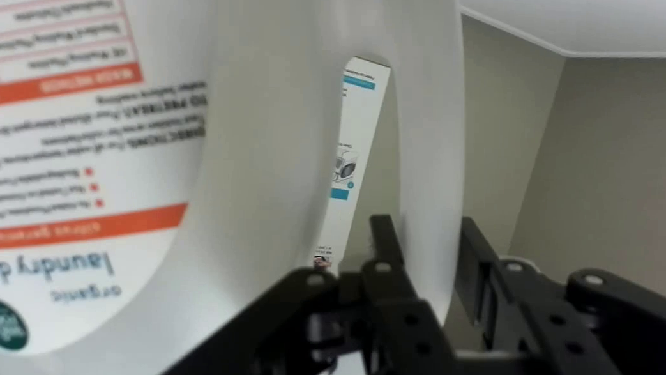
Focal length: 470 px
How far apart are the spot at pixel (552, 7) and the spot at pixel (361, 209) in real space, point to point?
Around 537 mm
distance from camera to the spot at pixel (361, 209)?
Around 1056 mm
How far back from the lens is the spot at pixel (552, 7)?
Around 756 mm
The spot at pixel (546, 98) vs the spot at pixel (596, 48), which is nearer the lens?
The spot at pixel (596, 48)
